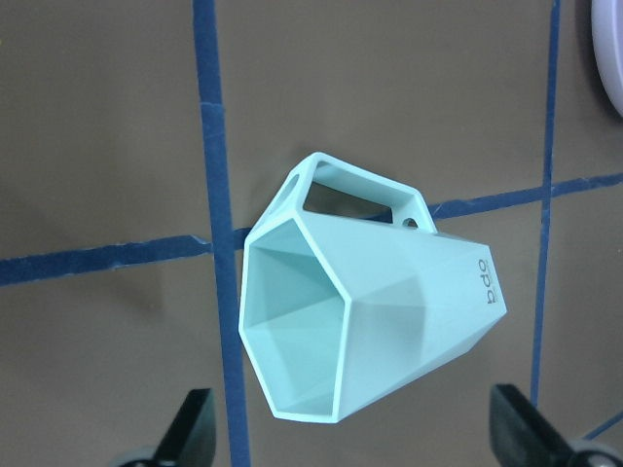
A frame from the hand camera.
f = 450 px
Operator: Could you figure out which of the spot at pixel (x=365, y=320) and the spot at pixel (x=468, y=233) is farther away?
Robot: the spot at pixel (x=468, y=233)
Operator: How far is the spot at pixel (x=558, y=259) from me, looking through this camera? A rough figure will do.
Robot: 0.35 m
Operator: depth check: the spot at pixel (x=164, y=299) beyond the spot at pixel (x=428, y=53)? Yes or no?
Robot: no
Operator: Please determine how far apart the spot at pixel (x=174, y=96) and the spot at pixel (x=365, y=320) are. A rough figure will do.
Robot: 0.12 m
Operator: What's the distance from my viewpoint to the spot at pixel (x=352, y=180)? A rough figure will do.
Robot: 0.22 m
Operator: Estimate depth: the spot at pixel (x=174, y=96). A rough figure will do.
Robot: 0.18 m
